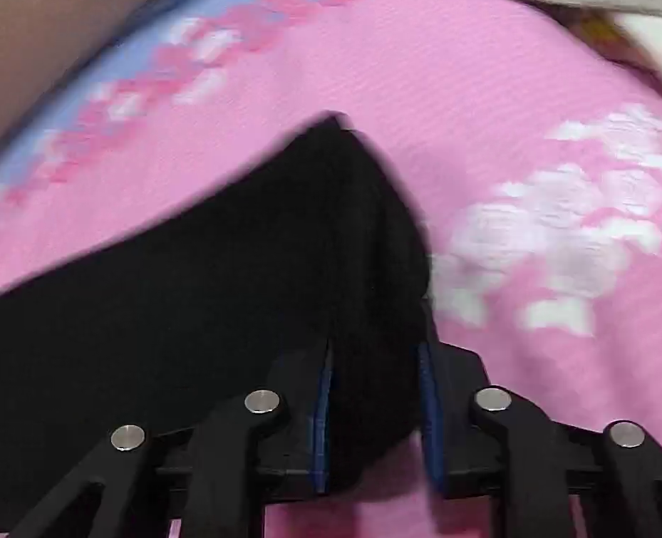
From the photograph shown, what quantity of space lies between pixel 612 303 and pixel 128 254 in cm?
20.8

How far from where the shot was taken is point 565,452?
0.069 meters

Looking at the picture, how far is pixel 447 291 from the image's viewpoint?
137 mm

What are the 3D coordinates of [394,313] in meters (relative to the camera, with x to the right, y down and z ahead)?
(0.017, 0.012, 0.116)

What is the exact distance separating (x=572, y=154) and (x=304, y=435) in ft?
0.423

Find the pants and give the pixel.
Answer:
(126, 335)

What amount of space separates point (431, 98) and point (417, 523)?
16.2 centimetres

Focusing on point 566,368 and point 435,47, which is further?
point 435,47

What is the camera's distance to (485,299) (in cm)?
12.9

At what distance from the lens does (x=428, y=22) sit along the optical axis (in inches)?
8.11

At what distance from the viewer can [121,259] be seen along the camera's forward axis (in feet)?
0.683

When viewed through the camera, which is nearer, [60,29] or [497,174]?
[497,174]

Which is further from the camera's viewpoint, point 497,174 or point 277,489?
point 497,174

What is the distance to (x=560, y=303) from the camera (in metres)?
0.118

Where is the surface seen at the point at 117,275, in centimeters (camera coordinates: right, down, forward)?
(-10.6, 0.6, 20.4)

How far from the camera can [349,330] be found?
111mm

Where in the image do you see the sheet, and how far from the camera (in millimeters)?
[660, 335], 98 millimeters

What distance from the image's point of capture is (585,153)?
0.443ft

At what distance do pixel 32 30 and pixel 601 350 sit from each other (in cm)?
47.2
